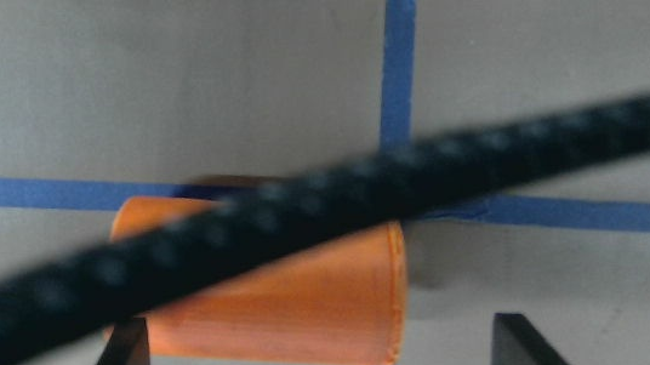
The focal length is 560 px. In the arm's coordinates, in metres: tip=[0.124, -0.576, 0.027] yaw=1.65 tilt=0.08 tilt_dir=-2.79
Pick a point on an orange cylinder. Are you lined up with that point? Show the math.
Orange cylinder: pixel (281, 302)
Spot straight below the gripper: (316, 329)
Gap right in the image ≈ -0.009 m
Gap up in the image ≈ 0.010 m
Image right, in the arm's axes = (cos(yaw), sin(yaw)) = (cos(1.65), sin(1.65)) = (-0.079, 0.997)
Image up, in the arm's axes = (-sin(yaw), cos(yaw)) = (-0.997, -0.079)
Move = gap right × image right + gap up × image up = -0.009 × (-0.079, 0.997) + 0.010 × (-0.997, -0.079) = (-0.009, -0.010) m
New position = tip + move = (0.124, -0.576) + (-0.009, -0.010) = (0.115, -0.586) m
Length of the move = √((-0.009)² + (-0.010)²) = 0.013 m
Lined up (within 0.02 m)? 0.013 < 0.02, so yes
